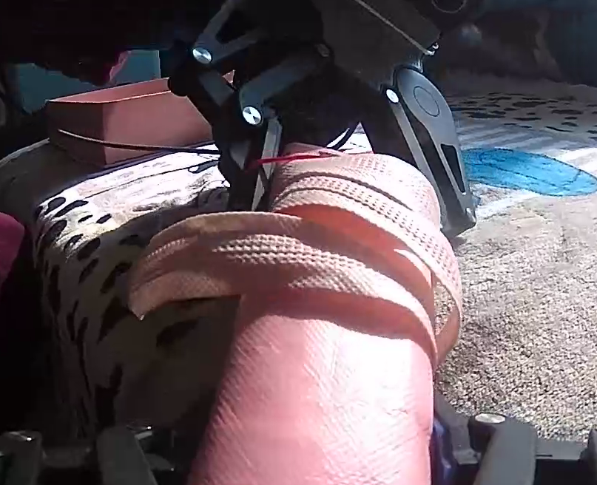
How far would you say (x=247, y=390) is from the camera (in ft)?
0.330

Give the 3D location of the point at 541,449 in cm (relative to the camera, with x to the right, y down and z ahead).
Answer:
(4.5, 3.8, 9.0)

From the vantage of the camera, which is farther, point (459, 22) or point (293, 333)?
point (459, 22)

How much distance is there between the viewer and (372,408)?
0.099 m

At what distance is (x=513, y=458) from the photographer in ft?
0.271

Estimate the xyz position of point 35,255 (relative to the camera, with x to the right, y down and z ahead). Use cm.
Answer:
(-20.7, 0.8, 39.9)

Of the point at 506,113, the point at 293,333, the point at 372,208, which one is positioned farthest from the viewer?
the point at 506,113

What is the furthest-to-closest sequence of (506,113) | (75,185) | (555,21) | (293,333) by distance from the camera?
(555,21) → (506,113) → (75,185) → (293,333)

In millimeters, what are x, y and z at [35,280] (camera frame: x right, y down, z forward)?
(-207, 28, 398)

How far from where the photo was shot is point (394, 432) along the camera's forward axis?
3.78 inches

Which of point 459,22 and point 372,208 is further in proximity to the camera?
point 459,22

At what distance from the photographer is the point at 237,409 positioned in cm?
9.7

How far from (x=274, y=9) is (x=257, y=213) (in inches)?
4.69

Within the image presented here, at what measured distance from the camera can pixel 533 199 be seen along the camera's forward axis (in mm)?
272

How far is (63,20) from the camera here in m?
0.289

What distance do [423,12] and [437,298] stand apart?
178 mm

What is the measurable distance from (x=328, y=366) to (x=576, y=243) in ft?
0.515

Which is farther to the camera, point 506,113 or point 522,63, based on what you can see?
point 522,63

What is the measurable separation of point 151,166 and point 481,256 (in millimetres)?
322

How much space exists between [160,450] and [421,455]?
0.049 metres

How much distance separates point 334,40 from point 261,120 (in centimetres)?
7.7

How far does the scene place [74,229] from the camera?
354mm

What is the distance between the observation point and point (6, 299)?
383 mm
